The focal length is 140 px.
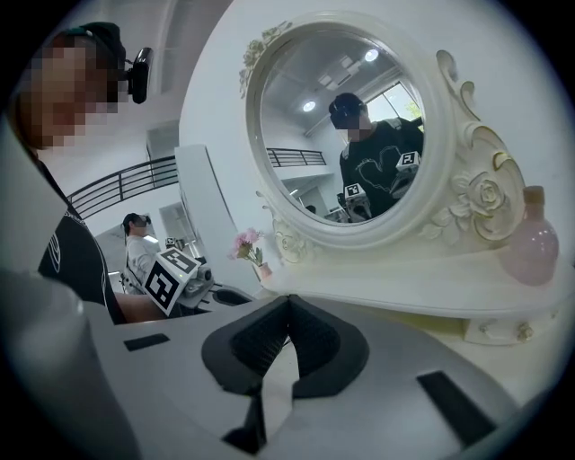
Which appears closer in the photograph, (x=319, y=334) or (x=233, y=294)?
(x=319, y=334)

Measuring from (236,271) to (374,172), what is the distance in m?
0.96

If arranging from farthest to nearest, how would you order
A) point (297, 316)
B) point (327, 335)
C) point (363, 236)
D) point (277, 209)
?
point (277, 209) > point (363, 236) > point (297, 316) > point (327, 335)

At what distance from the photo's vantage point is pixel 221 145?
2.315 feet

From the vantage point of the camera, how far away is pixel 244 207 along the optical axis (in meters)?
0.74

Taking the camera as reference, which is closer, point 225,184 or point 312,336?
point 312,336

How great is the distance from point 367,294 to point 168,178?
3827 millimetres

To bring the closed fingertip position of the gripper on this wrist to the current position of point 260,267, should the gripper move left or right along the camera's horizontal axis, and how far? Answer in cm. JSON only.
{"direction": "left", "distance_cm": 12.0}

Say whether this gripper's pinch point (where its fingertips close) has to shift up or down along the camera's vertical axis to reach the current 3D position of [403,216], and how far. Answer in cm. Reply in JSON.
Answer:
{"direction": "up", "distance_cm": 7.4}

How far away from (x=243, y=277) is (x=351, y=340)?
99.0 centimetres

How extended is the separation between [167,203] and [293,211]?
310.7cm

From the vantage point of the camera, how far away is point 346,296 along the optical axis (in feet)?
0.75

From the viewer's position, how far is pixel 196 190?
0.85 meters

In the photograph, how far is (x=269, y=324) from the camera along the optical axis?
80 mm

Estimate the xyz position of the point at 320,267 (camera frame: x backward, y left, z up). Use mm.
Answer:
(-409, -98, -119)

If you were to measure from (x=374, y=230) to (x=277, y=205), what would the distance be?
11.76 inches

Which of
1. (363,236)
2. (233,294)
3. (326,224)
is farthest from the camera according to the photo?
(326,224)

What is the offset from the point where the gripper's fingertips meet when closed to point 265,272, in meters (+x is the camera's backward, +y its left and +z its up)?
(-0.471, 0.095, -0.139)

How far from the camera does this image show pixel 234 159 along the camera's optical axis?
64.4cm

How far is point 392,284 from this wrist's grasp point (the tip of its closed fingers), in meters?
0.22

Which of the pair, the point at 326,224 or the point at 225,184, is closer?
the point at 326,224

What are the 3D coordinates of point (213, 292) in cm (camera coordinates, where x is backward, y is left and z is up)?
(-20.3, 12.9, -10.9)

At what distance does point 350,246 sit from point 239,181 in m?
0.63

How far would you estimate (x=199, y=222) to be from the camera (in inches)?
32.61

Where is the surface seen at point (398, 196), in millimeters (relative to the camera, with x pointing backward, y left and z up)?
(-222, -215, 64)

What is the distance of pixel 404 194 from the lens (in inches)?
7.83

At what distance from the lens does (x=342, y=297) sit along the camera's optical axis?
9.18 inches
